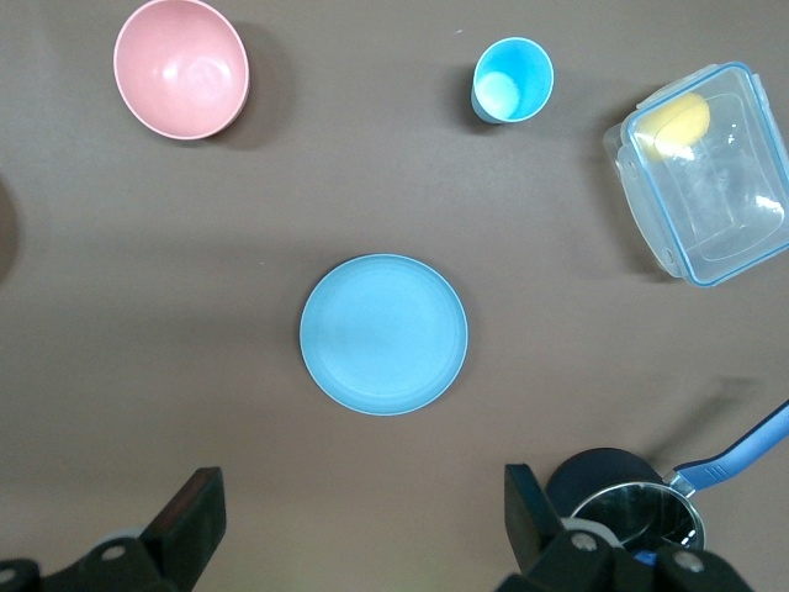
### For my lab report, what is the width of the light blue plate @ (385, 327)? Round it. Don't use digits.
Twenty centimetres

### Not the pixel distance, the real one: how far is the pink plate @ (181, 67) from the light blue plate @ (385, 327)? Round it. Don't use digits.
Thirty-seven centimetres

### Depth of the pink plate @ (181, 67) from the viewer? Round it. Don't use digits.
Fifty-two centimetres

